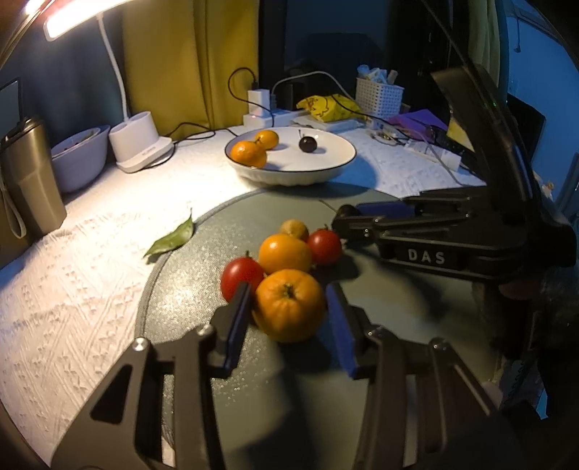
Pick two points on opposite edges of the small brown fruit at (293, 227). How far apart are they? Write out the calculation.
Real span ≈ 2.2 cm
Opposite edges: (282, 223), (308, 233)
Span in pixels = √((308 - 282)² + (233 - 223)²) = 28 px
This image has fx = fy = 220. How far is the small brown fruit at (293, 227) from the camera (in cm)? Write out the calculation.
Distance = focal length · real span / span in pixels = 220 · 2.2 / 28 = 17.3 cm
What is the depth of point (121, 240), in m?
0.18
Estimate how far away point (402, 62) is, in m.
0.72
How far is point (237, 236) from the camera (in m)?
0.19
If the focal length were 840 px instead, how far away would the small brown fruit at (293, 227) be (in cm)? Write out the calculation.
Distance = focal length · real span / span in pixels = 840 · 2.2 / 28 = 66.0 cm
